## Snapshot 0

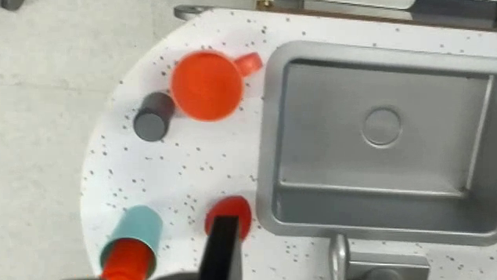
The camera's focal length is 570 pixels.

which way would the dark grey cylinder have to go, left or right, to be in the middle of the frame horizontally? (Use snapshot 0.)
right
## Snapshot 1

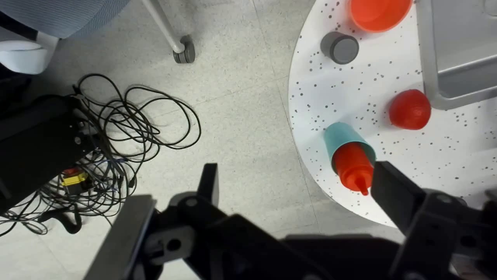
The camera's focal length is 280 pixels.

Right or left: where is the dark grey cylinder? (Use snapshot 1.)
right
